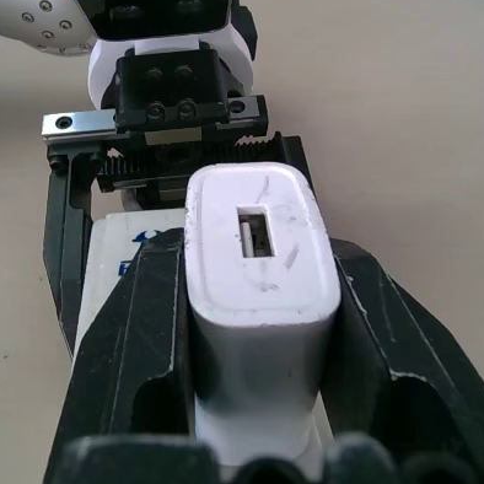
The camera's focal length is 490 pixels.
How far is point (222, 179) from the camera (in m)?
0.091
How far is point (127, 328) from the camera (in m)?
0.063
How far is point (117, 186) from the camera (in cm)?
18.1
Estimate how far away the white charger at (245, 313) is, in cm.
7.0
